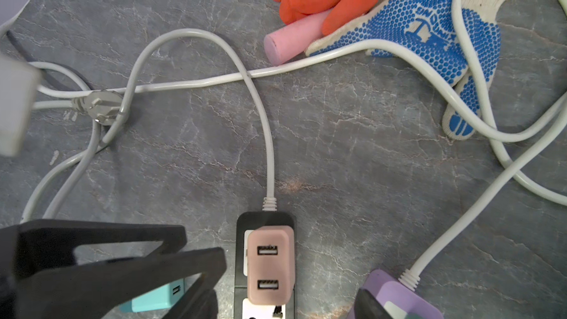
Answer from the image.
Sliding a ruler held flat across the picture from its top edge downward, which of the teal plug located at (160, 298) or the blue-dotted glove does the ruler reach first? the blue-dotted glove
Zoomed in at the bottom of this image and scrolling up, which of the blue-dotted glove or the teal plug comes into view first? the teal plug
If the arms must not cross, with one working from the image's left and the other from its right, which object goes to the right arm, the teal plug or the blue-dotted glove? the blue-dotted glove
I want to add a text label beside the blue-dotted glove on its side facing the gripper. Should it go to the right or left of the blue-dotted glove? left
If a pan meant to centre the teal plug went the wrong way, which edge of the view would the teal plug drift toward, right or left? left
